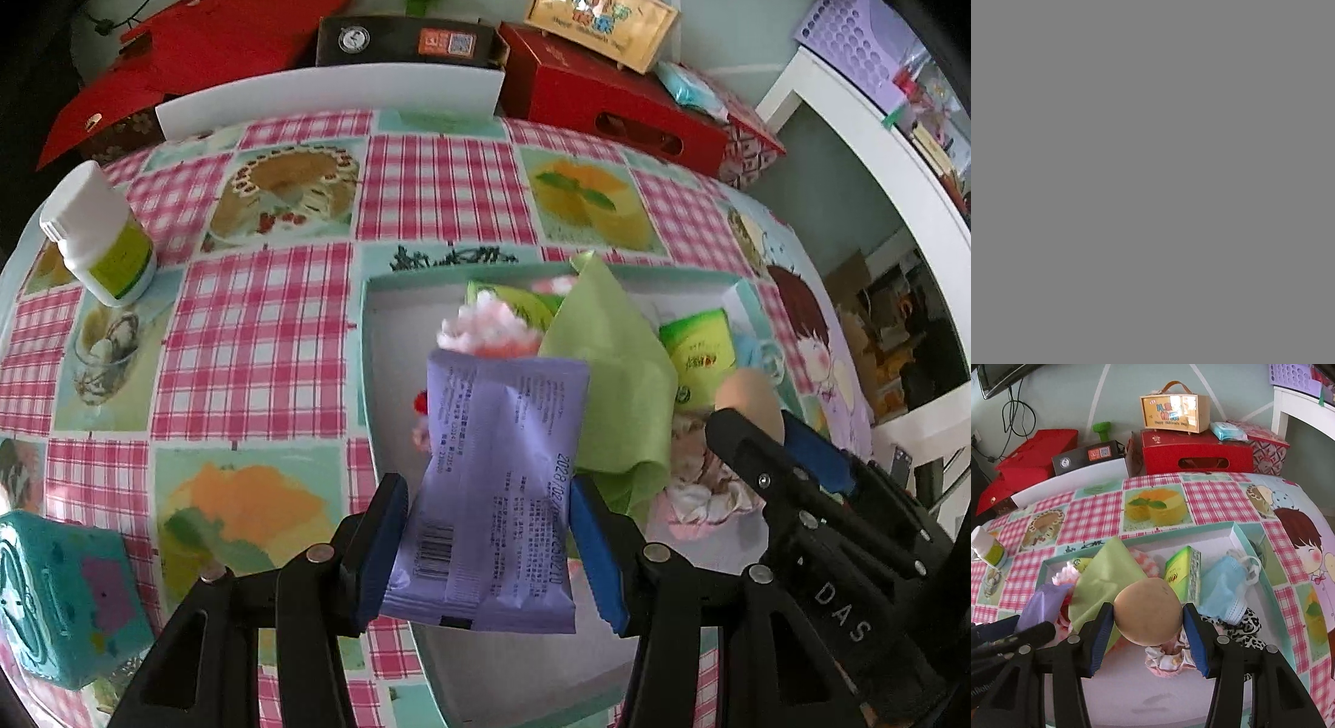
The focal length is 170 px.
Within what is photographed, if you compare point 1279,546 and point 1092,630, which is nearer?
point 1092,630

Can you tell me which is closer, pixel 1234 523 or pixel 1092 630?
pixel 1092 630

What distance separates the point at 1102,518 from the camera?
0.305 m

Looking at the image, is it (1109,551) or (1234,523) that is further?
(1234,523)

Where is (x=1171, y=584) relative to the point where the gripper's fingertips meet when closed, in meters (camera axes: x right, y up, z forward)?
(0.023, 0.008, 0.047)

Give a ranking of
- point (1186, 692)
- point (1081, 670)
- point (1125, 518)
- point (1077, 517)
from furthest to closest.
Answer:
point (1077, 517) → point (1125, 518) → point (1186, 692) → point (1081, 670)

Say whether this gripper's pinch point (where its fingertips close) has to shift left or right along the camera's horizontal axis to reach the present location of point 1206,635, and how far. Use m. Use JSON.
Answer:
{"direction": "right", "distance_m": 0.032}

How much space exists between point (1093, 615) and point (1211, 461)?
0.478m

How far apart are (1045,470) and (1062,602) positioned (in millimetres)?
426

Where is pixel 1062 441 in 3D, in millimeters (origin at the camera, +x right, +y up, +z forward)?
(-306, 371, 455)

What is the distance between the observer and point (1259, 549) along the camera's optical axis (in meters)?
0.229

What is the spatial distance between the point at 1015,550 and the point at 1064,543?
15.0 centimetres

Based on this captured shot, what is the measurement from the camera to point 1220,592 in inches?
6.09

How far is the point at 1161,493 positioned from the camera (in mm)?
327

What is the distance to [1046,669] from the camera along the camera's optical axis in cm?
5.3

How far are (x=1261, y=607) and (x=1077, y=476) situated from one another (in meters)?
0.490

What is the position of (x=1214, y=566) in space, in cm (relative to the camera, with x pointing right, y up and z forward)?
(7.4, -2.3, 19.4)

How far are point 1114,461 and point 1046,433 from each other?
40.3cm

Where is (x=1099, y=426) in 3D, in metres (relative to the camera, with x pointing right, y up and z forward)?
(-0.190, 0.452, 0.510)

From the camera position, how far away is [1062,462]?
1.241ft

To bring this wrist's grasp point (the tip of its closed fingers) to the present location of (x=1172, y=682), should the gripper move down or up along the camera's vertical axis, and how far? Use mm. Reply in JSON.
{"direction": "down", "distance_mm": 94}

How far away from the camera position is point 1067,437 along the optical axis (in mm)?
476

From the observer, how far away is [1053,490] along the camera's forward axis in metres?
0.425

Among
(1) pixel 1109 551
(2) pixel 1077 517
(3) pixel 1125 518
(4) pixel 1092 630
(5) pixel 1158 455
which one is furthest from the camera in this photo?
(5) pixel 1158 455

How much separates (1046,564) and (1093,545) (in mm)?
83

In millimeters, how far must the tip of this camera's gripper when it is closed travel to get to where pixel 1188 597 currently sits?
45

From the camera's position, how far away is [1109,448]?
15.21 inches
